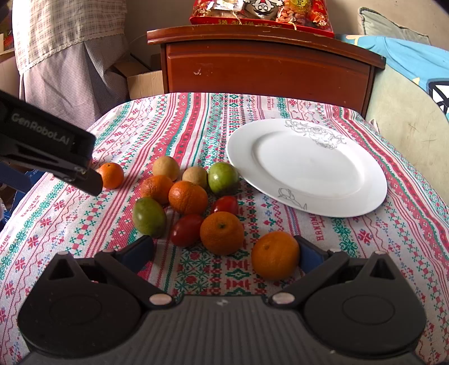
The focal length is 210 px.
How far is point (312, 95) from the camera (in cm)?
37.6
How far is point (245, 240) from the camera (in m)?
0.160
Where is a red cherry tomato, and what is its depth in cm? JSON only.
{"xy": [186, 233], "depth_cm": 15.0}
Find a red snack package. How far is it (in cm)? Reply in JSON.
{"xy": [260, 12], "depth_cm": 40.4}
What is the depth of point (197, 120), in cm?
33.4
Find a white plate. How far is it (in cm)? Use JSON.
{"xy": [307, 166], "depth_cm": 23.3}
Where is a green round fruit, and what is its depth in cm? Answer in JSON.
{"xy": [222, 177], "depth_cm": 18.6}
